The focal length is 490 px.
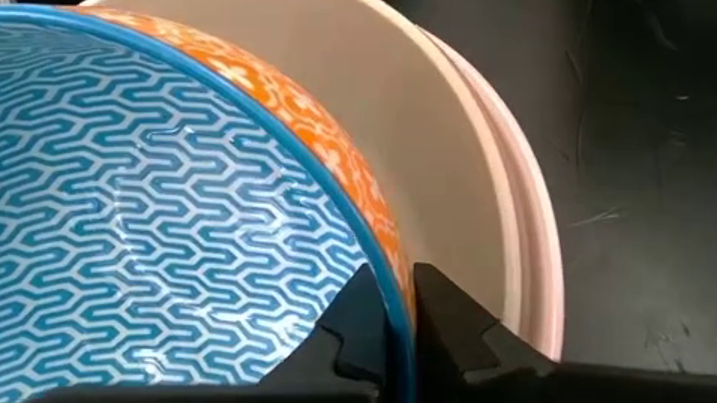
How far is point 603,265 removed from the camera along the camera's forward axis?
210mm

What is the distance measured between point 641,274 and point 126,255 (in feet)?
0.643

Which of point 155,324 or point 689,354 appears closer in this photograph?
point 155,324

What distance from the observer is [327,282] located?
13.4 centimetres

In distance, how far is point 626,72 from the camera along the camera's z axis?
0.795 ft

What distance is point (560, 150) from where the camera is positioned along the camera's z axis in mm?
236

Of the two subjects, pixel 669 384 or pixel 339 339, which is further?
pixel 339 339

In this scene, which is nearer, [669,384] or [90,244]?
[669,384]

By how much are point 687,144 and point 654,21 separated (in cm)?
7.2

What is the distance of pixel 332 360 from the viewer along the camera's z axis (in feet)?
0.207

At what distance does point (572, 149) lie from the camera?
9.23 inches

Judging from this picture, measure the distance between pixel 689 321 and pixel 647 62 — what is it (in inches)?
4.90

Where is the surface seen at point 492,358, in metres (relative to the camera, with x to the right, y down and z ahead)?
(0.018, 0.021, 0.065)

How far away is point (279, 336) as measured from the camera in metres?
0.141

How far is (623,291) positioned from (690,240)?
3.4 cm

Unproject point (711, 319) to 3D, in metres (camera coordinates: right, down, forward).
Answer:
(0.134, 0.045, 0.190)

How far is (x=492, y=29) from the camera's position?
0.276 metres

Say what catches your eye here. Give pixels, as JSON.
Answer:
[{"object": "light blue patterned bowl", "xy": [93, 216]}, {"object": "cream-white bowl", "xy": [347, 68]}]
